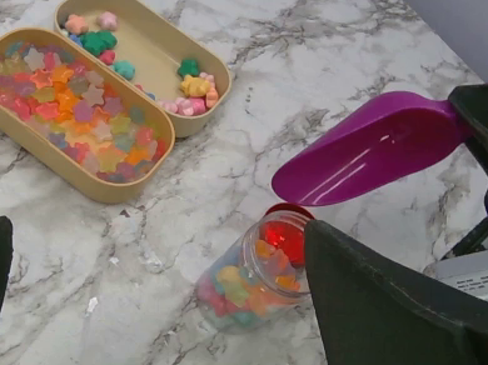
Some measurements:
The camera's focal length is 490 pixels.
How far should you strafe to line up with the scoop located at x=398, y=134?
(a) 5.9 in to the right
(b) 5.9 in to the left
a
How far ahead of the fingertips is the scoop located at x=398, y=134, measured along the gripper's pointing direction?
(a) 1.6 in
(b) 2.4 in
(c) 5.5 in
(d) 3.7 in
c
